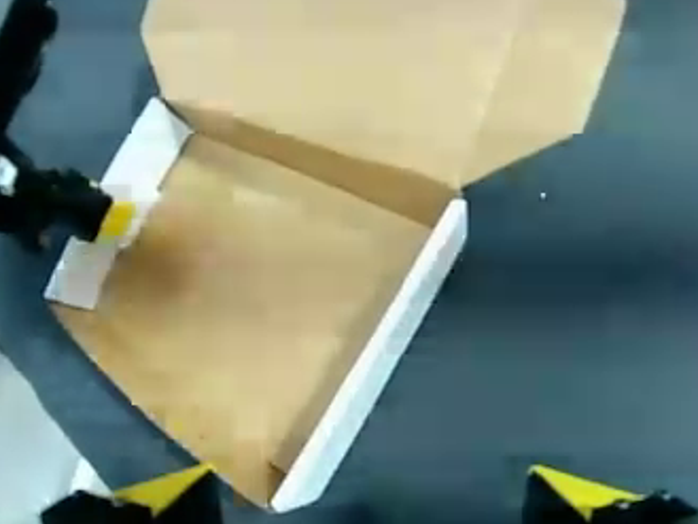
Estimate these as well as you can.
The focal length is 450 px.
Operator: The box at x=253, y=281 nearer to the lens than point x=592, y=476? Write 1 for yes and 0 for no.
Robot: 0
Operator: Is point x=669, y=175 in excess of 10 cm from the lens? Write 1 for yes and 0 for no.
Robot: 1
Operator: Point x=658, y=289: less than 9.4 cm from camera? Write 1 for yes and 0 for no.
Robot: 0
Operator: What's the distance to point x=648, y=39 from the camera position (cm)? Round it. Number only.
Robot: 22
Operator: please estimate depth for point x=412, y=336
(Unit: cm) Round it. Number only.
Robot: 20
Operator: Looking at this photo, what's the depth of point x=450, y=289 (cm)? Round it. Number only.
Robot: 20
